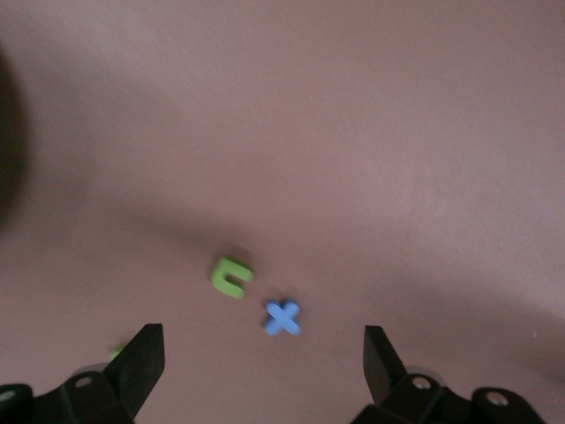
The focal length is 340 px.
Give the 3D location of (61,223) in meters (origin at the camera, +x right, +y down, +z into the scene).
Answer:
(-0.149, 0.005, 0.225)

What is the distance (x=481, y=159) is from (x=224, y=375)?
0.808ft

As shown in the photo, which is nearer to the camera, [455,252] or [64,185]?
[64,185]

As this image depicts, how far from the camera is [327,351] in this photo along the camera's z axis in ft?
0.859

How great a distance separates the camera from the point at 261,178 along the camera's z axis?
231mm

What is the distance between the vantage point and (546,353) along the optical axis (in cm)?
27.9

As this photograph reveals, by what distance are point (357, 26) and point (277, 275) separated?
0.173 metres

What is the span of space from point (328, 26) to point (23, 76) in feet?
0.621

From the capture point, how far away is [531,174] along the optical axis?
245 mm

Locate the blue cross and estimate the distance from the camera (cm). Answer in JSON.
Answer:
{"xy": [284, 318], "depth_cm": 24.5}

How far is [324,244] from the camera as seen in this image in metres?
0.244

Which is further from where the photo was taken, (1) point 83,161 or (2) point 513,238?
(2) point 513,238

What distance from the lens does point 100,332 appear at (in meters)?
0.244

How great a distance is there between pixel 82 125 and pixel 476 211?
275mm

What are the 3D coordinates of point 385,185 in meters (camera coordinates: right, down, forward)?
(0.070, -0.021, 0.239)

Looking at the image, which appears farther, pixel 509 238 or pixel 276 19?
pixel 509 238

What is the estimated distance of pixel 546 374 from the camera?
0.283m

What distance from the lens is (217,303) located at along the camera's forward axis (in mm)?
247
